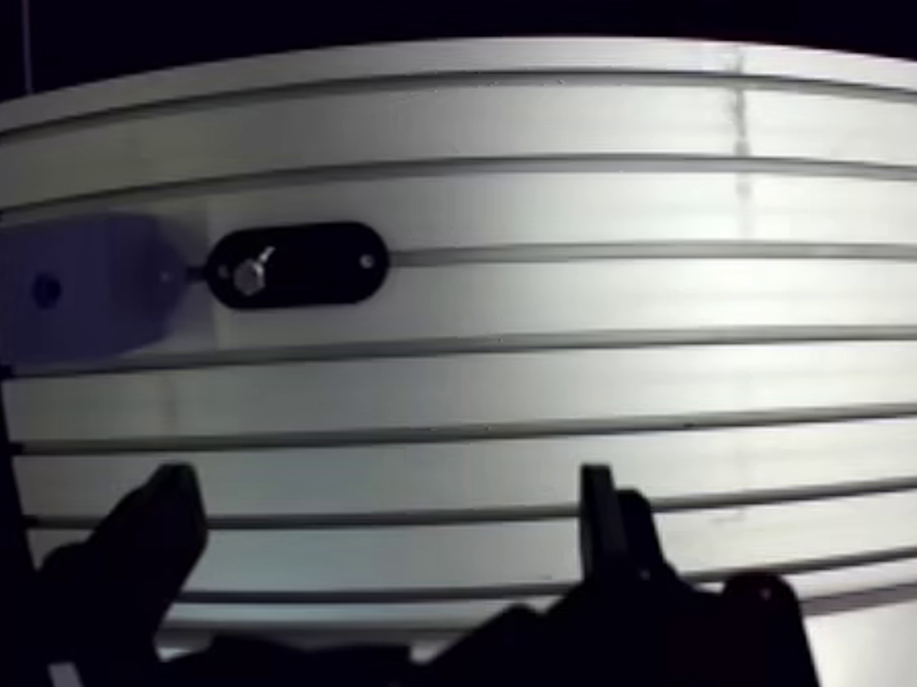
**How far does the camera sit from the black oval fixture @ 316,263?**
About 0.414 m.

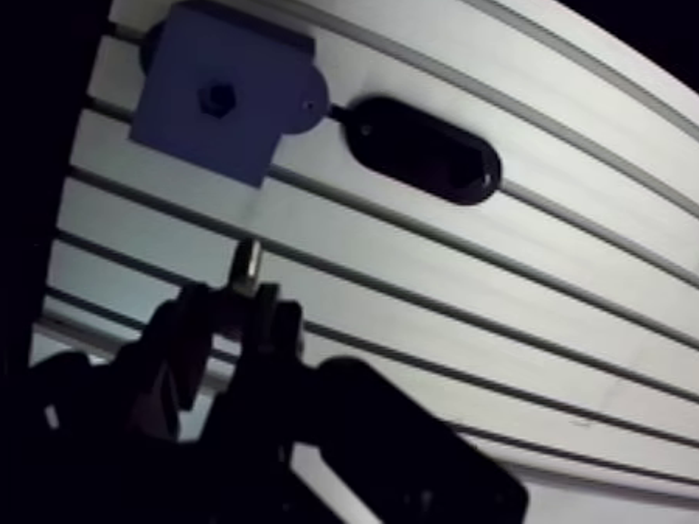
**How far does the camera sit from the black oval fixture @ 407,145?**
About 0.355 m.

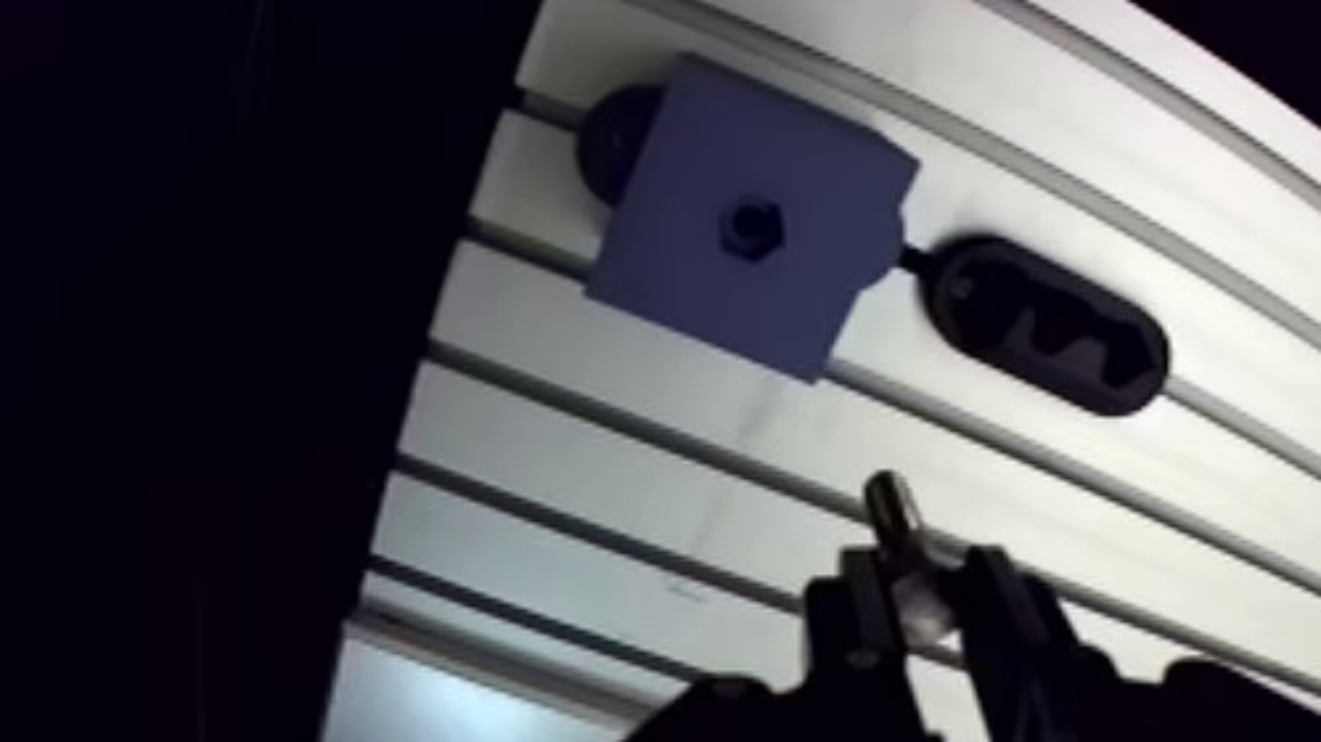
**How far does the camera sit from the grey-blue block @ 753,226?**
About 0.291 m.

